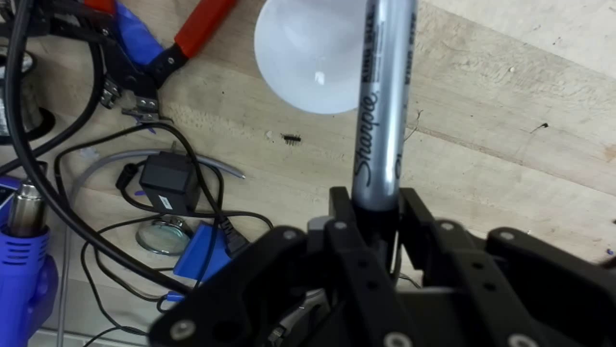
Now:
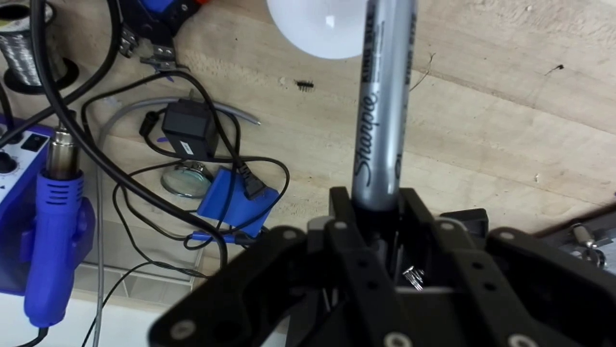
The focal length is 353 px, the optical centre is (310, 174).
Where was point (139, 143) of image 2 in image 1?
[115, 197]
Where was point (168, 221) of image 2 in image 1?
[142, 280]
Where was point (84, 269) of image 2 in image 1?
[42, 336]
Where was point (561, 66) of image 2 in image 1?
[545, 125]
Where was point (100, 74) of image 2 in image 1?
[78, 124]
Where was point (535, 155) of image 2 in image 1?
[525, 211]
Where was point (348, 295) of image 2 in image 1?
on the gripper
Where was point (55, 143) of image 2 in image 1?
[20, 197]
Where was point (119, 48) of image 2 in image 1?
[100, 99]
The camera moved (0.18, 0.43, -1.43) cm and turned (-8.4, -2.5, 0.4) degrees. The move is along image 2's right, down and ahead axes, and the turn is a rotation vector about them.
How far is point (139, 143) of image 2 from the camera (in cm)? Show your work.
Same point in image 1: (115, 197)
Lens distortion: small
Corrected for the turn = (115, 197) rotated by (8.4, 2.5, -0.4) degrees = (134, 146)
Parallax in x = 134 − 139 = -5 px, too small to triangulate
Depth ≈ 39.9 cm
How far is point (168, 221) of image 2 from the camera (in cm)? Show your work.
Same point in image 1: (142, 280)
Lens distortion: small
Corrected for the turn = (142, 280) rotated by (8.4, 2.5, -0.4) degrees = (166, 225)
Parallax in y = 225 − 221 = 4 px, too small to triangulate
Depth ≈ 52.9 cm
